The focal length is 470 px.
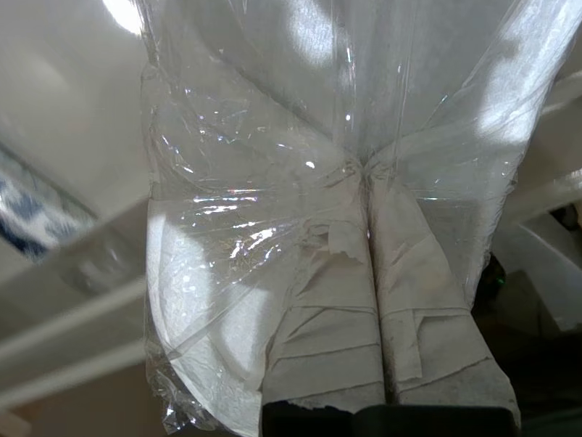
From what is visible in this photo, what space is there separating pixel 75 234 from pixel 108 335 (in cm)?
22.0

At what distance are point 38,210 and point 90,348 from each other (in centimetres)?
21.6

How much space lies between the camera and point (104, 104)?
437 millimetres

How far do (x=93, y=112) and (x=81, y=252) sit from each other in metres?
0.198

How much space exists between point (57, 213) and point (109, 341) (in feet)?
0.742

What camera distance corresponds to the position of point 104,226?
55.3 centimetres

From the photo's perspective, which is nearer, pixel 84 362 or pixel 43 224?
pixel 84 362

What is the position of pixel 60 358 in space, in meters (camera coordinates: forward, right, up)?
(0.400, -0.189, -0.115)

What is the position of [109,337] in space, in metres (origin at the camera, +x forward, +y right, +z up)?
(0.376, -0.141, -0.093)

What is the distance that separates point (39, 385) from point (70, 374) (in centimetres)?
3.6

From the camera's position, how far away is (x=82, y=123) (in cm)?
45.6

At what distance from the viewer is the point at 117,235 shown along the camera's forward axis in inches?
21.64

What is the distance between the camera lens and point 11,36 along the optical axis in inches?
15.75

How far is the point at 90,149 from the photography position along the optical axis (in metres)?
0.479

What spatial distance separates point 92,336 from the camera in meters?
0.387

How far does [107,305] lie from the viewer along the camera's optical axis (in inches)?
15.63

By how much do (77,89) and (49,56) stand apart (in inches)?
1.32

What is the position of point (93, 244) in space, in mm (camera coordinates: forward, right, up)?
(563, -230, -30)

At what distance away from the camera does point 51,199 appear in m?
0.533
